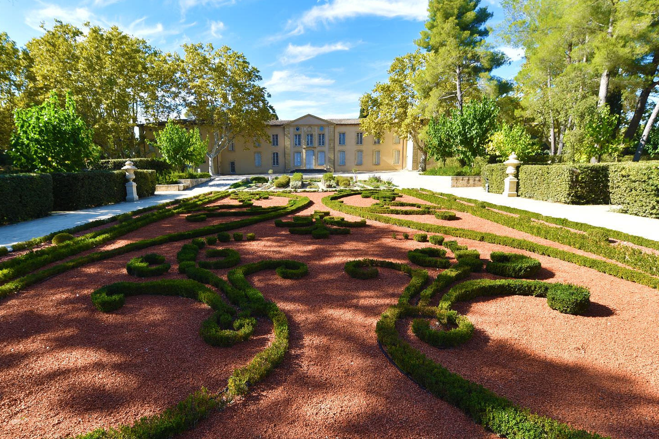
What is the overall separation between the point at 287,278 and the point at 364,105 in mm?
32635

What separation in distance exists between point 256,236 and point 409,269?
121 inches

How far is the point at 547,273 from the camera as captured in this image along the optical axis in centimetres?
460

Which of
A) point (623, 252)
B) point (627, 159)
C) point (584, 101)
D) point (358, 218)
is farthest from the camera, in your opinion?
point (627, 159)

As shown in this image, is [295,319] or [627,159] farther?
[627,159]

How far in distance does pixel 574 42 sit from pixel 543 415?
23808 mm

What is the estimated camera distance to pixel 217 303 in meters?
3.14

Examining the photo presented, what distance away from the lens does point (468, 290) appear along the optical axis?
3.65 m

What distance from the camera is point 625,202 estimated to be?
1011 centimetres

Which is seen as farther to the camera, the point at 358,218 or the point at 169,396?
the point at 358,218

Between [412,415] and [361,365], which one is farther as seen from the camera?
[361,365]

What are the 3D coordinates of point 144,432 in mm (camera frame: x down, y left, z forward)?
(1090, 952, 1619)

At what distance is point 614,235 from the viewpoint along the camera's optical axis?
21.2 feet

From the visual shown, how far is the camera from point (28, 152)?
35.6 feet

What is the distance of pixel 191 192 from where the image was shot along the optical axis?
16659 mm

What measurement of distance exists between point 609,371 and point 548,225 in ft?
18.2

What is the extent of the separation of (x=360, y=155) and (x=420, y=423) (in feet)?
139

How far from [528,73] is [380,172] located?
18700 millimetres

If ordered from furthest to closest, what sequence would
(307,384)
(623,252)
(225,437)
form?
1. (623,252)
2. (307,384)
3. (225,437)

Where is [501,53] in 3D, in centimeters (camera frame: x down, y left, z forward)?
(-1207, -1235, 2703)

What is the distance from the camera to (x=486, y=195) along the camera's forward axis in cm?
1513

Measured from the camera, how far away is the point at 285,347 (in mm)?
2507

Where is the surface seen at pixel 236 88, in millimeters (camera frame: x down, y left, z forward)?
(-11917, 8695, 30866)
